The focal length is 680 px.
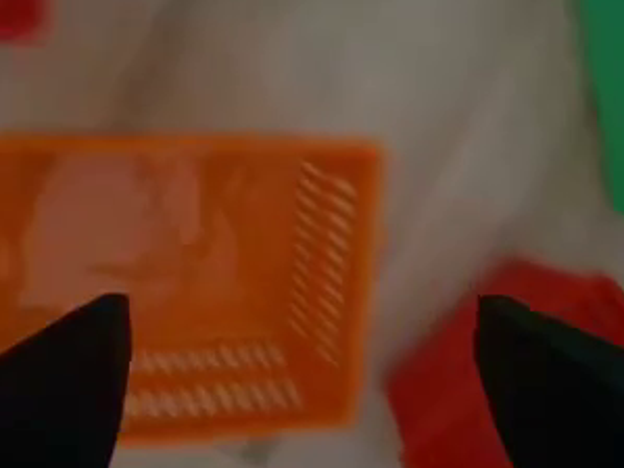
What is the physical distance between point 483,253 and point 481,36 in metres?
0.100

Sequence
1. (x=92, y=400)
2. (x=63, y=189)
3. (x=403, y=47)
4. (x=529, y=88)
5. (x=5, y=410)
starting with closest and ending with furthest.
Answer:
1. (x=5, y=410)
2. (x=92, y=400)
3. (x=63, y=189)
4. (x=403, y=47)
5. (x=529, y=88)

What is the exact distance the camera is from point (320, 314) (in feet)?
0.907

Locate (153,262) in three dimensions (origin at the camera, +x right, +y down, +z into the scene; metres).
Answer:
(-0.066, 0.012, 0.275)

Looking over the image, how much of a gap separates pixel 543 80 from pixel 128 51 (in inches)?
7.11

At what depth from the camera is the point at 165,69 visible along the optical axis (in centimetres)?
25.1

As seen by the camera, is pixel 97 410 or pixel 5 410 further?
pixel 97 410

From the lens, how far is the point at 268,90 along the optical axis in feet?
0.876

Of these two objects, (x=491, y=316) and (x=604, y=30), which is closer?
(x=491, y=316)

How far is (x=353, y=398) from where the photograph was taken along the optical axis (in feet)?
0.863

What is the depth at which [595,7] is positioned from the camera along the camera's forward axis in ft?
0.927

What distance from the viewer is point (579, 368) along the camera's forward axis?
3.25 inches

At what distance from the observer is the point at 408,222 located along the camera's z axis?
30.8 cm

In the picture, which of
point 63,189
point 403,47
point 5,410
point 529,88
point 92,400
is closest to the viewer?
point 5,410

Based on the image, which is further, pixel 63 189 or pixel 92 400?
pixel 63 189

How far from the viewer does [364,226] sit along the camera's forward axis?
0.781ft

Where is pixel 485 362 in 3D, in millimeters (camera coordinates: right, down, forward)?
(26, 20, 107)

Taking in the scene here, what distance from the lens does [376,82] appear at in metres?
0.281

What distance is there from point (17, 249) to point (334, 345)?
0.426ft

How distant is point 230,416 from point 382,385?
10.2 cm

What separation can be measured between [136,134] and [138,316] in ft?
0.254

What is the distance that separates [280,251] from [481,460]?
14.8cm

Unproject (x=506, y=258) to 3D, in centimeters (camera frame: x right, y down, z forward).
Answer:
(9.2, 1.1, 33.2)
